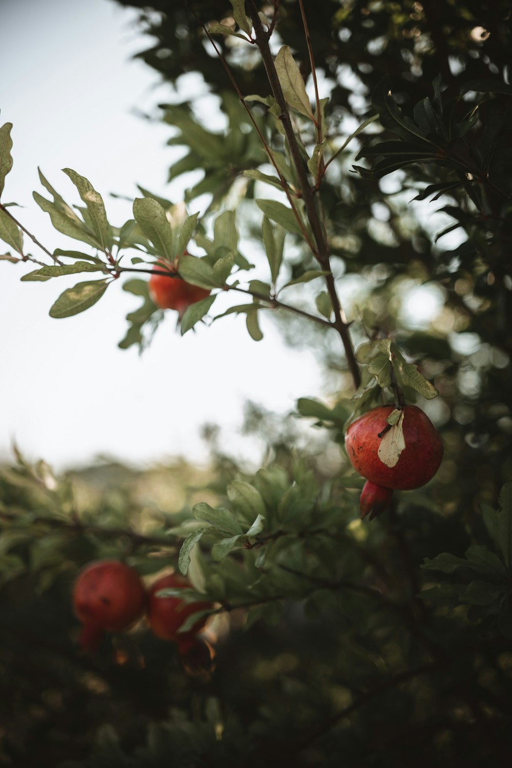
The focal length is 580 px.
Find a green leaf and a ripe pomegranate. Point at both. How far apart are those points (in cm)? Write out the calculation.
Green leaf: pixel (93, 208), depth ~ 43.0 cm
Ripe pomegranate: pixel (401, 459), depth ~ 40.7 cm
Offset in the image plane ~ 28.7 cm
Depth offset = 43.0 - 40.7 = 2.3 cm
Total distance = sqrt(offset in the image plane**2 + depth offset**2) = sqrt(28.7**2 + 2.3**2) = 28.8 cm
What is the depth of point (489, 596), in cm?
43.4
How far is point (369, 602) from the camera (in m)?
0.580
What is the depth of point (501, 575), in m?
0.440
